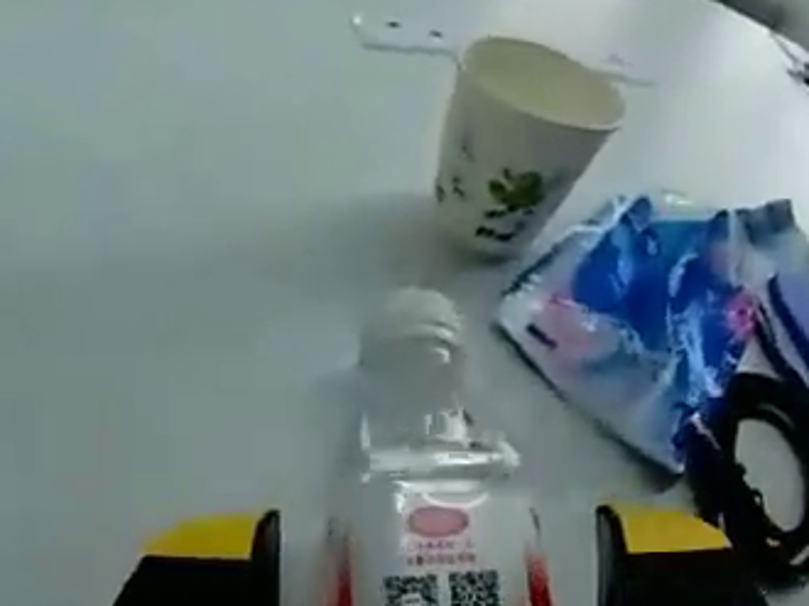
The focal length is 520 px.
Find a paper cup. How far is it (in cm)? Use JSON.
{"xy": [530, 116], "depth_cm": 16.8}
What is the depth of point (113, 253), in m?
0.183
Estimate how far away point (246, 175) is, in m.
0.226
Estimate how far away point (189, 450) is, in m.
0.149
